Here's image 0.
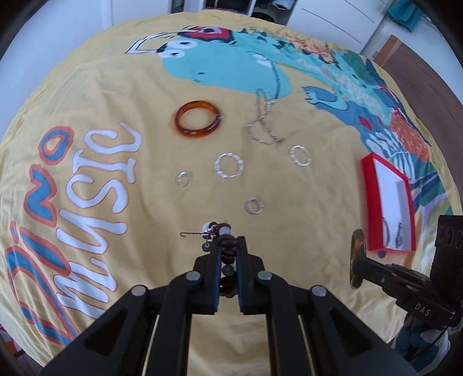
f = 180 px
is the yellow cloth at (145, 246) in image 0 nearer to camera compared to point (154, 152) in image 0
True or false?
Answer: true
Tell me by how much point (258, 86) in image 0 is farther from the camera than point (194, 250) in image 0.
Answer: 5.2 in farther.
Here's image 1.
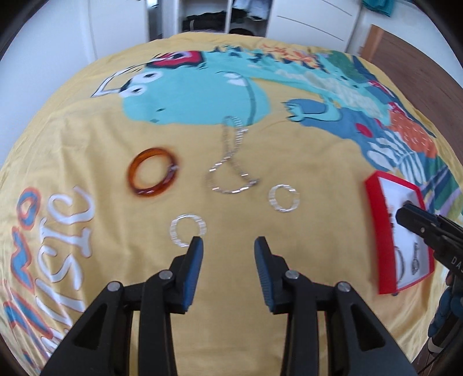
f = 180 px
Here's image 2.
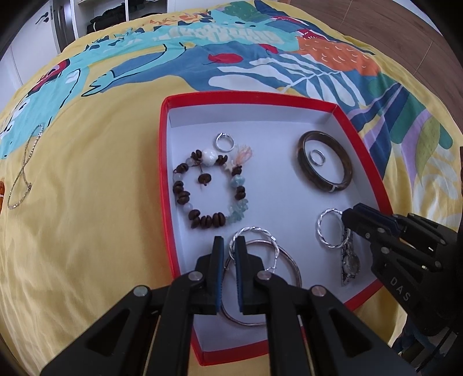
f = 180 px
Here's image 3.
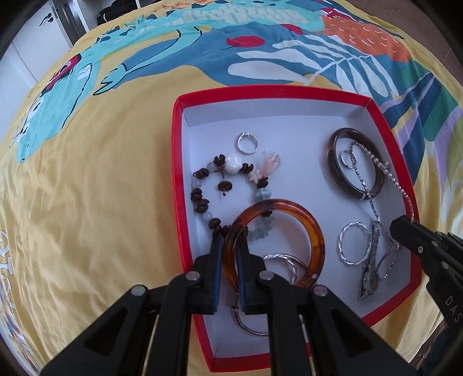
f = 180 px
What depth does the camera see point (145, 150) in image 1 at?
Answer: I'd say 9.5 in.
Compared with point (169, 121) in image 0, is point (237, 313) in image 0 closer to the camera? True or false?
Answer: true
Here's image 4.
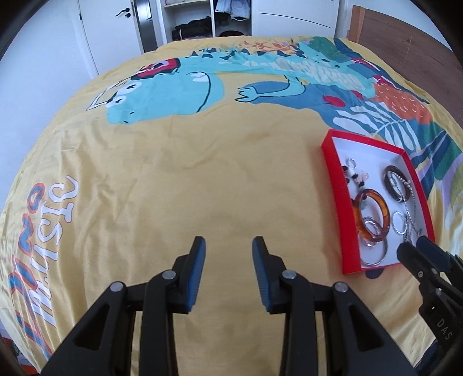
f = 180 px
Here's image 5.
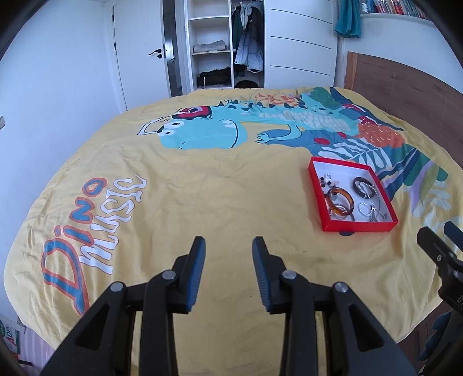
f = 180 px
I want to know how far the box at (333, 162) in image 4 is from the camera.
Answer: Roughly 8.5 in from the viewpoint.
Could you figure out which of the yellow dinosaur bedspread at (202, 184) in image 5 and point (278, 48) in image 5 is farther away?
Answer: Point (278, 48) in image 5, it's more distant.
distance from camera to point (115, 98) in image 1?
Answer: About 12.2 in.
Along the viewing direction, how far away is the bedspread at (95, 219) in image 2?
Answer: 4.8 in.
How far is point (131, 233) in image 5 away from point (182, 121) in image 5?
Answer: Somewhere around 22.4 in.
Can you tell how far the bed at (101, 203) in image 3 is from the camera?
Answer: 5.5 in from the camera.
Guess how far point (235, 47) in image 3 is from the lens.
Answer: The depth is 8.0 in.
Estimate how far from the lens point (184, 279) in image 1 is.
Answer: I'd say 2.9 in.
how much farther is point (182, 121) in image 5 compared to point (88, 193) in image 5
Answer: The gap is 12.5 in.
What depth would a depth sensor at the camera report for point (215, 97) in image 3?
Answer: About 5.1 in from the camera.
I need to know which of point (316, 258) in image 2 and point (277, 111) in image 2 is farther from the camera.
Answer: Point (277, 111) in image 2, I'd say.
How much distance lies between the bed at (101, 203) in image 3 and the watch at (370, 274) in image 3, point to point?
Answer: The distance is about 10.3 in.
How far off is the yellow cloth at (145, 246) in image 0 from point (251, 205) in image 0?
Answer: ~5.7 in
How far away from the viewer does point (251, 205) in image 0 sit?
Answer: Point (251, 205) in image 0 sits about 9.2 in away.
